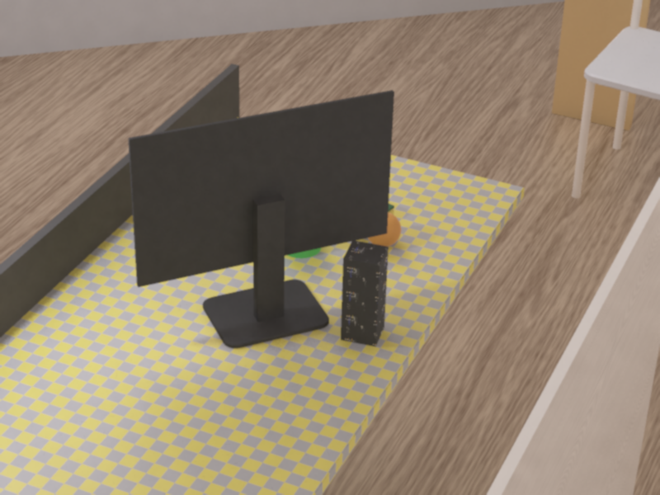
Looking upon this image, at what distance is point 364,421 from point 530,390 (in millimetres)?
1515

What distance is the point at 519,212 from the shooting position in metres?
4.950

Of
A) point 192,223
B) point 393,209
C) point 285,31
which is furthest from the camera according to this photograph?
point 285,31

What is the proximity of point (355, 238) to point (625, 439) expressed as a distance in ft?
2.766

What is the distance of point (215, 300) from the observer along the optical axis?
303.4 cm

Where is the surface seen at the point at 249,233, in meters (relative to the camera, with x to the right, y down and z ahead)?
(-0.153, -0.027, 2.887)

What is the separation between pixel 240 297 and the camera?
3.046 metres

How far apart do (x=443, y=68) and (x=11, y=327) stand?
3.135 metres

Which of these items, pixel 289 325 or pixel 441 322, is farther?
pixel 441 322

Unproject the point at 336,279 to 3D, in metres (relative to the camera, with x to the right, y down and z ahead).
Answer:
(0.013, 0.065, 3.123)

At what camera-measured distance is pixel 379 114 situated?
9.388 ft

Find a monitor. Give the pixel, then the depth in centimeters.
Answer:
(261, 205), 283.0 centimeters

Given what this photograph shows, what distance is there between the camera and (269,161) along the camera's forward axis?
2.818m

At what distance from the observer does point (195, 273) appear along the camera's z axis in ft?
9.473

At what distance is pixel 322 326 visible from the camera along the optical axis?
2.976 metres

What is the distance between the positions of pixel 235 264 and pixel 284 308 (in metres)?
0.144

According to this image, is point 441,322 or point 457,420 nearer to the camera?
point 457,420

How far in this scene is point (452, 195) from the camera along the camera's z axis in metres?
3.405
